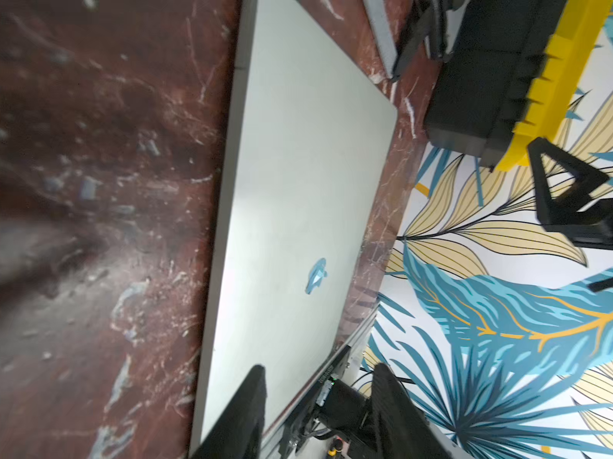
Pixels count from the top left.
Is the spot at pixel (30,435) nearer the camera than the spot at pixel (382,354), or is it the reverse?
spot at pixel (30,435)

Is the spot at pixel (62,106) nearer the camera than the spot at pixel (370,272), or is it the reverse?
spot at pixel (62,106)

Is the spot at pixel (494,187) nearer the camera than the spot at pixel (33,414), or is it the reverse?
spot at pixel (33,414)

